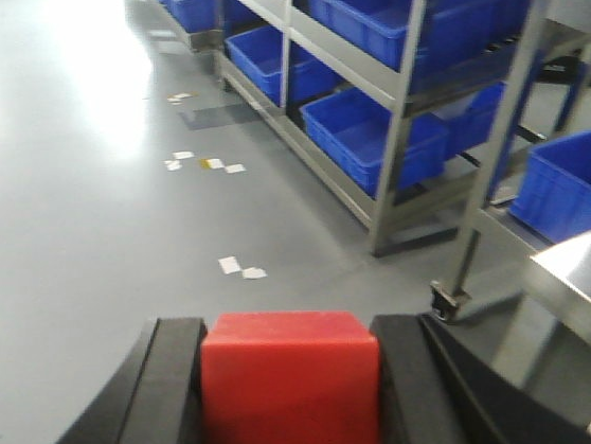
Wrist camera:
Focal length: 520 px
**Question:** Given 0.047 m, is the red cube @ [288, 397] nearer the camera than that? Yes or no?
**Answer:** no

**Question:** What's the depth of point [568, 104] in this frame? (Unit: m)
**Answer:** around 1.66 m

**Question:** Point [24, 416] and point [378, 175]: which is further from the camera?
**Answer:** point [378, 175]

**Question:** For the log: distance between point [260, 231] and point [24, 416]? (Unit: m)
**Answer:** around 0.82 m

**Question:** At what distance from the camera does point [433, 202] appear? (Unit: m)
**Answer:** around 1.61 m

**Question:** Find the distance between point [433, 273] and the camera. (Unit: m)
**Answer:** around 1.58 m

